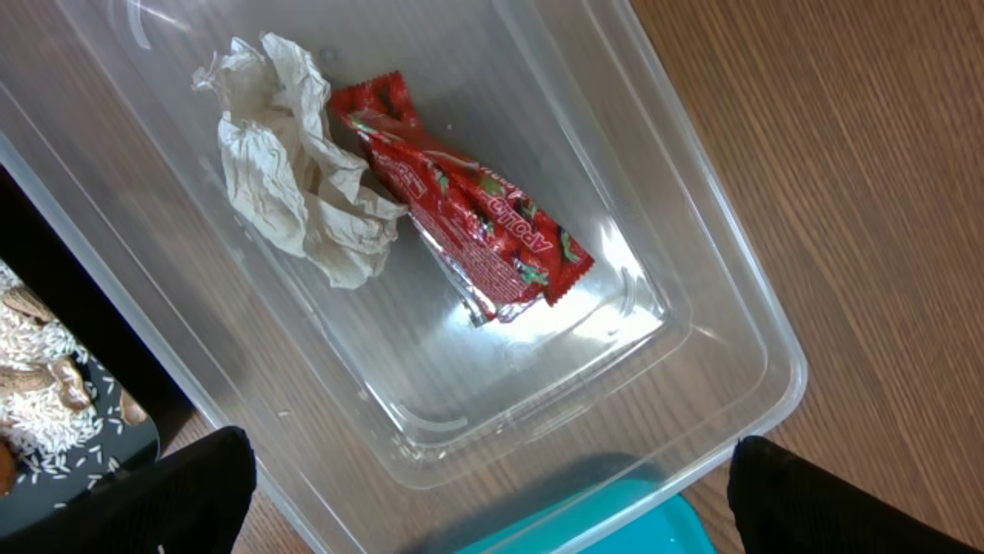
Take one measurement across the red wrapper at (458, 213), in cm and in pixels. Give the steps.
Actual size ≈ 13.0 cm
Endpoints: (336, 92), (541, 296)
Apparent size = √((541 − 336)² + (296 − 92)²) = 289 px
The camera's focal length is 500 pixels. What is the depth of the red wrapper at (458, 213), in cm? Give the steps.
Depth = focal length × actual size / apparent size = 500 × 13.0 / 289 = 22.5 cm
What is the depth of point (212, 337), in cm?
27.1
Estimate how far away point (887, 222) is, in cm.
28.0
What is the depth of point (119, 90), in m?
0.25
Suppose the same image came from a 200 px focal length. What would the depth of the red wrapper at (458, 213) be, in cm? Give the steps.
Depth = focal length × actual size / apparent size = 200 × 13.0 / 289 = 9.0 cm
